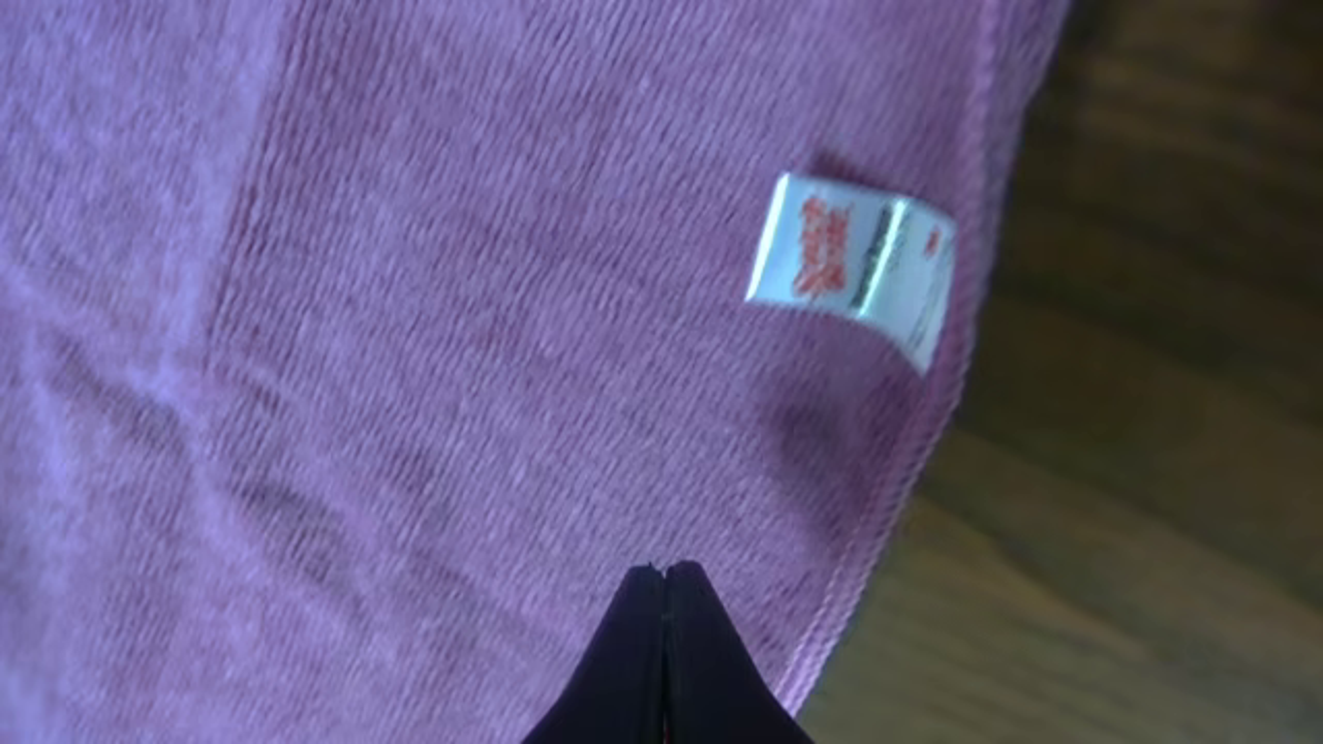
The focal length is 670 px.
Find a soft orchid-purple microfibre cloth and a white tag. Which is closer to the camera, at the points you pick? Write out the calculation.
Soft orchid-purple microfibre cloth: at (406, 391), depth ≈ 14.0 cm
White tag: at (856, 255), depth ≈ 11.6 cm
Compare the depths: 11.6 < 14.0
Answer: white tag
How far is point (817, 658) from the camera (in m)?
0.13
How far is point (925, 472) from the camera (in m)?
0.12
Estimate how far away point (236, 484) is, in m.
0.15
